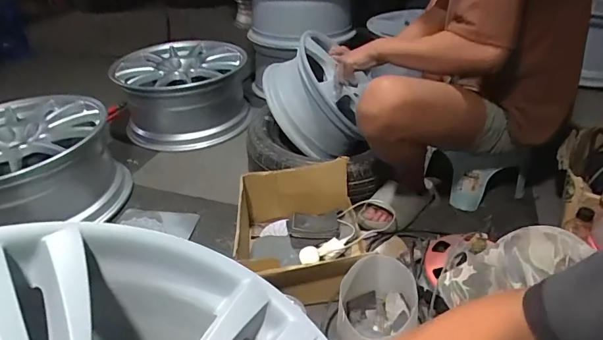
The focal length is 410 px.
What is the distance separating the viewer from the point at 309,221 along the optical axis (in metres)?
1.07

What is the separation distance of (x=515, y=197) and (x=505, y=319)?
3.170 feet

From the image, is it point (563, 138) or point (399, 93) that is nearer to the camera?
point (399, 93)

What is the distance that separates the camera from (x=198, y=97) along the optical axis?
134.8 centimetres

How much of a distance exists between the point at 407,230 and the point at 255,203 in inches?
15.74

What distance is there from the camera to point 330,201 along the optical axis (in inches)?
43.41

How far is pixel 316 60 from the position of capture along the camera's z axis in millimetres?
1170

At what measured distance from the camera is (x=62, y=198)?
1113mm

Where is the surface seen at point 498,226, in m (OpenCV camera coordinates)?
(0.521, 0.151, 1.089)

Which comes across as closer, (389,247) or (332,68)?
(389,247)

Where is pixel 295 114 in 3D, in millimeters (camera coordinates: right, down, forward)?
(-16, -154, 1140)

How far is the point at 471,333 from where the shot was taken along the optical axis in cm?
33.0

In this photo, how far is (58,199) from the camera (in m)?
1.11

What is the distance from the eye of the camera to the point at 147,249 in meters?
0.50

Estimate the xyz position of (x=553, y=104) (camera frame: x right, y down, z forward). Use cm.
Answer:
(52.5, -13.7, 85.6)

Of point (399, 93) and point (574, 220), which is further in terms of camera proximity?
point (574, 220)

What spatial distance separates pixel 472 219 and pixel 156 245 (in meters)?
0.90

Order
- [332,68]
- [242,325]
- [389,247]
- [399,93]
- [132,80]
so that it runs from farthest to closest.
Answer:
1. [132,80]
2. [332,68]
3. [389,247]
4. [399,93]
5. [242,325]

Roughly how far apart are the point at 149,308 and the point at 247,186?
536 mm

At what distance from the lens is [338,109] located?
3.502ft

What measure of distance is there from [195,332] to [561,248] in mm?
449

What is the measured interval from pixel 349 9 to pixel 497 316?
142.7 centimetres

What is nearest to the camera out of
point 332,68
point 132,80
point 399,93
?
point 399,93
